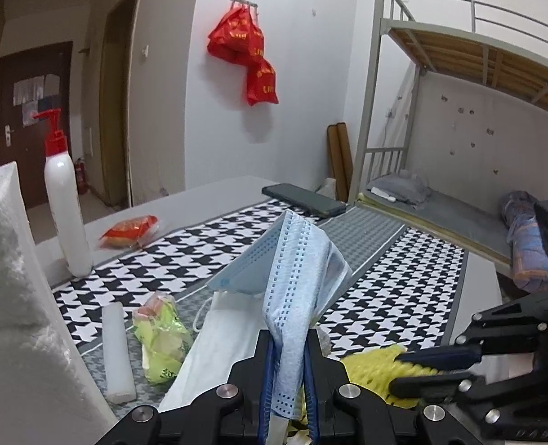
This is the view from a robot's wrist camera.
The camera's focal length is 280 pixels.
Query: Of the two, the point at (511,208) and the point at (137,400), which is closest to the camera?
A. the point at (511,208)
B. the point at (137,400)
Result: B.
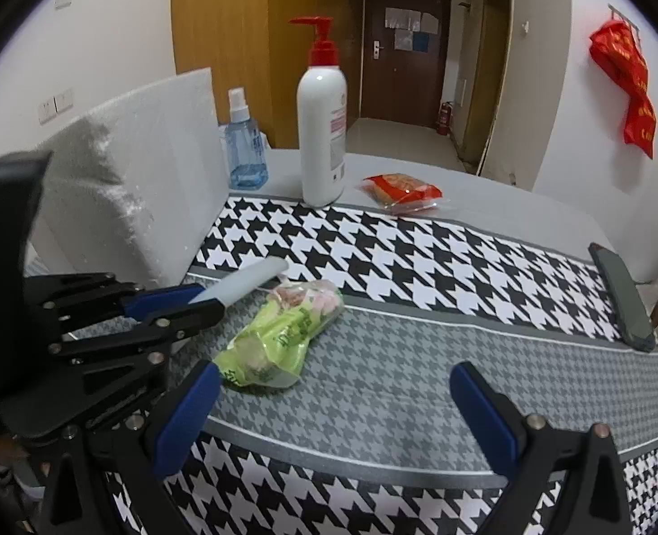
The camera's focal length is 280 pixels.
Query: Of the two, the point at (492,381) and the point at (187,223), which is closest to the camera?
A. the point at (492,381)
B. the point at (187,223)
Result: A.
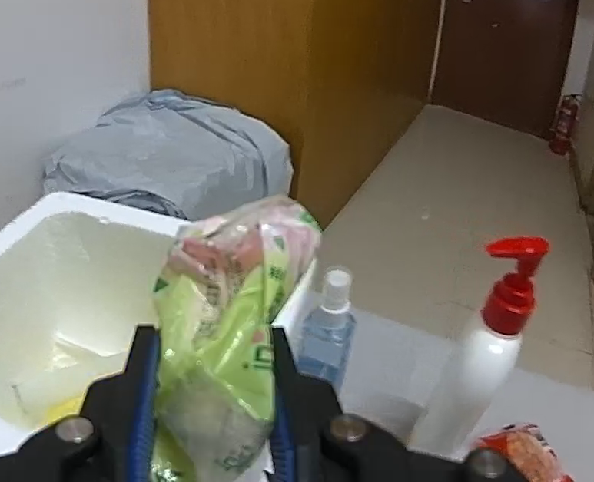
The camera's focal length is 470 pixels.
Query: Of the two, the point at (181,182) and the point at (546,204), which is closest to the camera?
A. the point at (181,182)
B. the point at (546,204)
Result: A.
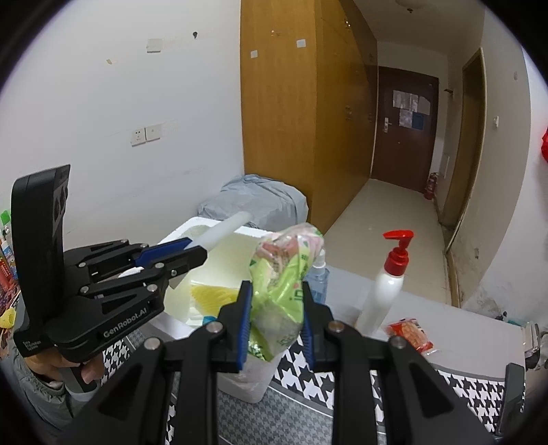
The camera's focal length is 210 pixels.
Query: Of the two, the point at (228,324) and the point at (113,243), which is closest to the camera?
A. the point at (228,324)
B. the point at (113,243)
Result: A.
